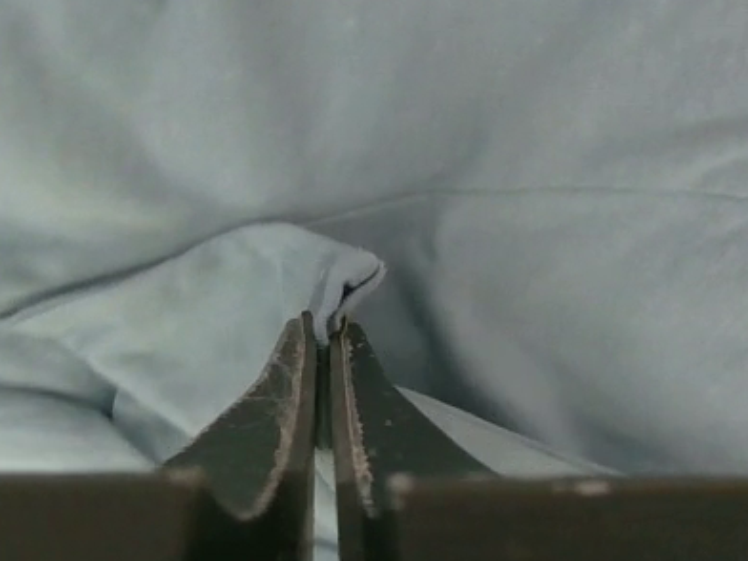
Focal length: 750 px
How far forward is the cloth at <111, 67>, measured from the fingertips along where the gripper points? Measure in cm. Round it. 6 cm
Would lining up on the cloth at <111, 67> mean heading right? No
